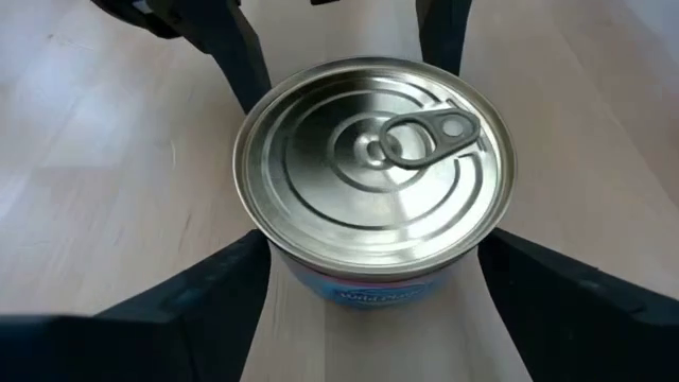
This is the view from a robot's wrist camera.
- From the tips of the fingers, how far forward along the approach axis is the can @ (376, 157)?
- Around 0.9 centimetres forward.
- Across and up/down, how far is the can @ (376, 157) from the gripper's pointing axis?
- It's 0.1 centimetres right and 2.8 centimetres up.
